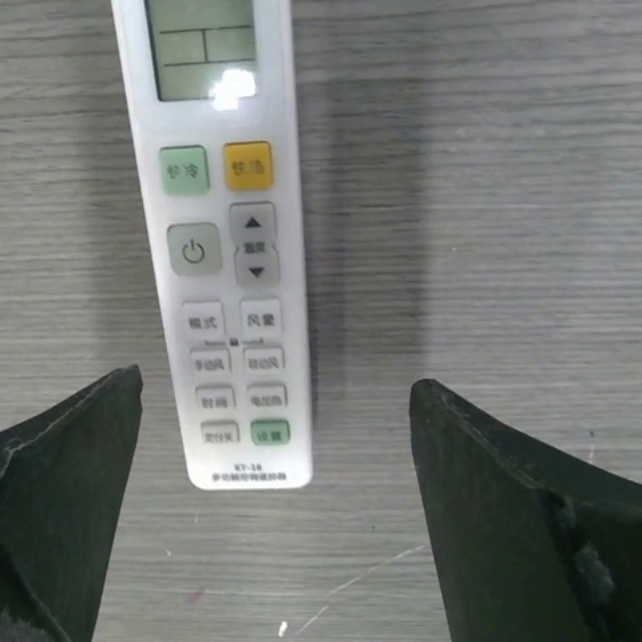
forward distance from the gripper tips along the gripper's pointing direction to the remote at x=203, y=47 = 1.4 in.
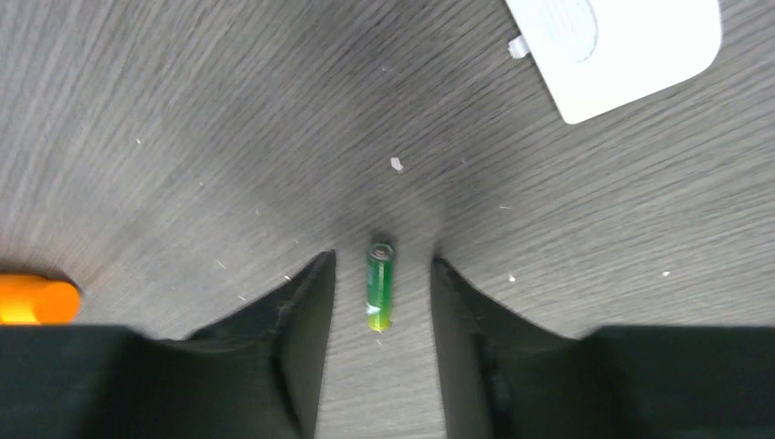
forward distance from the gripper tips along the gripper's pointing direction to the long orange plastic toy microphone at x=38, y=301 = 0.5 in.
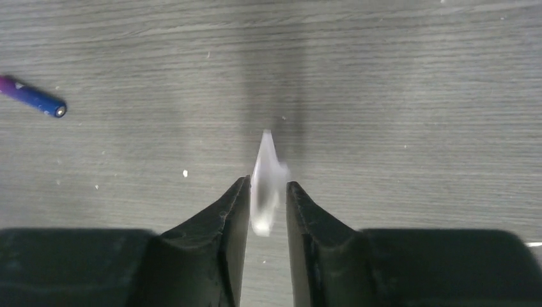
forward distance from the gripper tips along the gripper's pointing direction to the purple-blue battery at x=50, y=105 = 2.0 in.
